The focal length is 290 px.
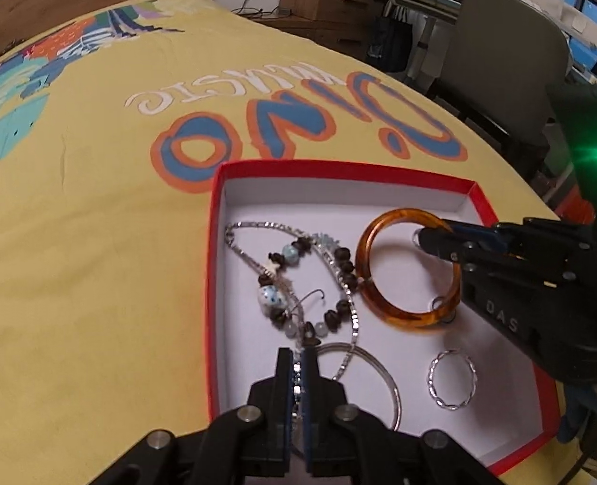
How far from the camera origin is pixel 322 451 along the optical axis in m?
0.062

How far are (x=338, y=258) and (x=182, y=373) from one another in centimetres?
11.6

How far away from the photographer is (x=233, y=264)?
0.176 meters

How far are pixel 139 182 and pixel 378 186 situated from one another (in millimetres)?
183

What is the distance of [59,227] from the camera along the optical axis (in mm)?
169

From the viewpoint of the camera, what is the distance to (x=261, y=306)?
0.162 meters

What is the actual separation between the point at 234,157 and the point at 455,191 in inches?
7.29

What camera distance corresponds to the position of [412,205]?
22.4 cm

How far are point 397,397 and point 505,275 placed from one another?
89mm

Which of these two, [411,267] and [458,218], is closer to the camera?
[411,267]

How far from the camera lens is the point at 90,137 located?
0.242 metres

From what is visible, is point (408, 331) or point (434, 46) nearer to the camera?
point (408, 331)

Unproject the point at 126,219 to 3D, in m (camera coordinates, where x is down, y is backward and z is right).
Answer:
(-0.019, -0.180, -0.120)

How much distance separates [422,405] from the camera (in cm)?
13.9

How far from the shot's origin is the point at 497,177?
11.78 inches

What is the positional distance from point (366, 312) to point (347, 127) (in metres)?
0.192

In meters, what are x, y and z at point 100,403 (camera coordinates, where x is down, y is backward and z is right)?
(0.083, -0.112, -0.108)

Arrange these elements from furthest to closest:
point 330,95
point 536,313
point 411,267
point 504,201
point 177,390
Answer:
1. point 330,95
2. point 504,201
3. point 411,267
4. point 177,390
5. point 536,313

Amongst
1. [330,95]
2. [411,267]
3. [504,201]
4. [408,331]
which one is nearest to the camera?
[408,331]

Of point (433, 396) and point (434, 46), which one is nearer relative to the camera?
point (433, 396)

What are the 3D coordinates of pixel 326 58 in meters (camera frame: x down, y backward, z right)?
(-0.343, -0.459, 0.050)

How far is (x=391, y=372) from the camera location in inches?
5.90

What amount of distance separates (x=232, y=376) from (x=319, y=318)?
0.194 feet
